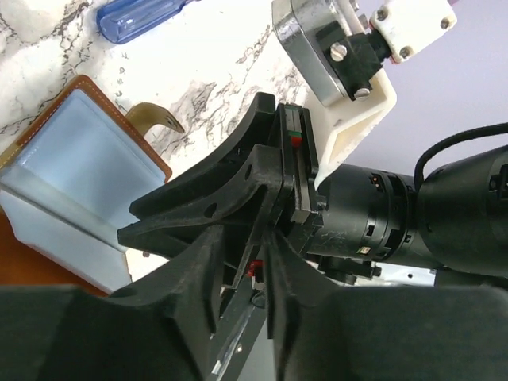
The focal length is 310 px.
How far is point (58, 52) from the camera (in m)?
0.180
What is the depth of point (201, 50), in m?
0.278
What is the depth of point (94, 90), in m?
0.198
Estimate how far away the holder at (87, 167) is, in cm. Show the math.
True size ≈ 10.4 cm
Opposite edges: (49, 257), (113, 106)
Size in pixels = √((113 − 49)² + (257 − 106)²) = 164 px
Depth = focal length × true size ÷ size in pixels = 310 × 10.4 ÷ 164 = 19.7 cm
